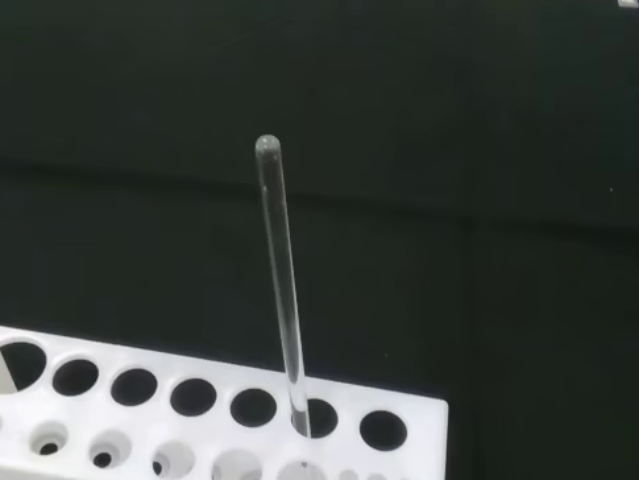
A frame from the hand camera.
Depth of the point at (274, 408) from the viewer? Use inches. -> 14.8 in
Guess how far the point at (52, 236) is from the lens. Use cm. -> 54.5 cm
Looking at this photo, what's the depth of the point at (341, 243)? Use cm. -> 55.3 cm
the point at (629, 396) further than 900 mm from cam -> No
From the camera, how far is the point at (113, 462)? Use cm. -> 36.0 cm
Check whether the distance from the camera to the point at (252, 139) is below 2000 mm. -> Yes
